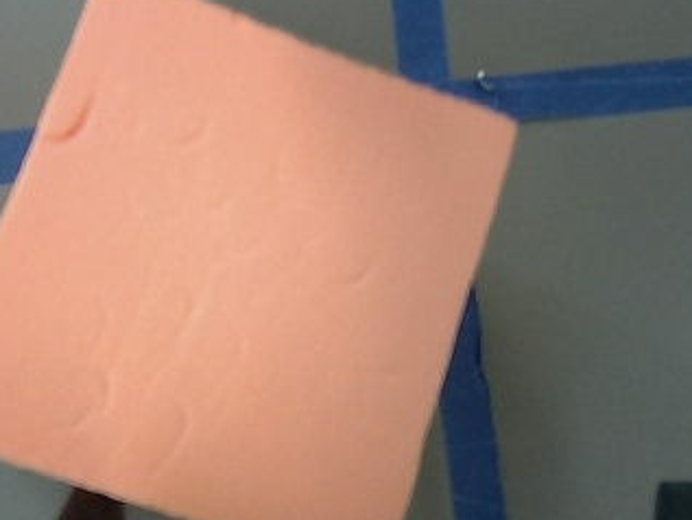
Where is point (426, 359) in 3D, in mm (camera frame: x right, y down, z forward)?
(11, 13, 136)

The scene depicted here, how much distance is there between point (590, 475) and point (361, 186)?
0.308 feet

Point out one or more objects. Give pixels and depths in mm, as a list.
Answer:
- orange block [223, 267]: 133 mm

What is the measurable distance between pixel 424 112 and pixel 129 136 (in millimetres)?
40

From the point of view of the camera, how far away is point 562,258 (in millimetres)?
206

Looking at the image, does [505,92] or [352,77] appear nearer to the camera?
[352,77]

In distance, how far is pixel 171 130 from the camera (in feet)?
0.442

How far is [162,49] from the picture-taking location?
136mm

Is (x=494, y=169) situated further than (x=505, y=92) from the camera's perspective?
No

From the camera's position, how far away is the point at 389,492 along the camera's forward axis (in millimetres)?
132

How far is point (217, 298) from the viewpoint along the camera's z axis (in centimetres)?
13.2

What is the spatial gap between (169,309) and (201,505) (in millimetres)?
26

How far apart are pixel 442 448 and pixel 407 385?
0.063m

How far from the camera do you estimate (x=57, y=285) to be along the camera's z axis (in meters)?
0.129

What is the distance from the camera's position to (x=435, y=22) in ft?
0.681

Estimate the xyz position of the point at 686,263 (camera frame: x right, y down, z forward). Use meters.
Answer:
(0.070, 0.001, 0.211)

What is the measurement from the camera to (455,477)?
193 mm
